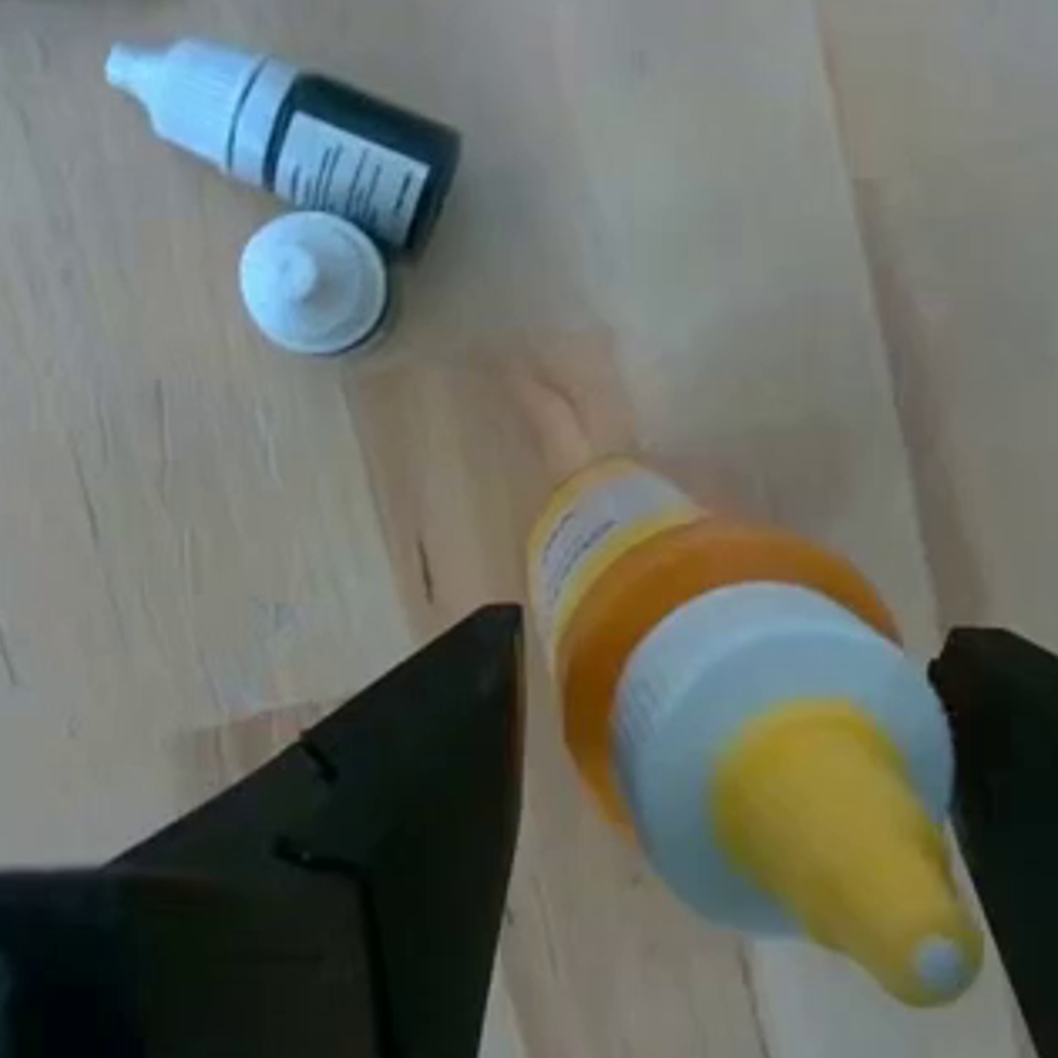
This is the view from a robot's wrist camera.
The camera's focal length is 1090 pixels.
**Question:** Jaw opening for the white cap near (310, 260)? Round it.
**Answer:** Probably around 2 cm.

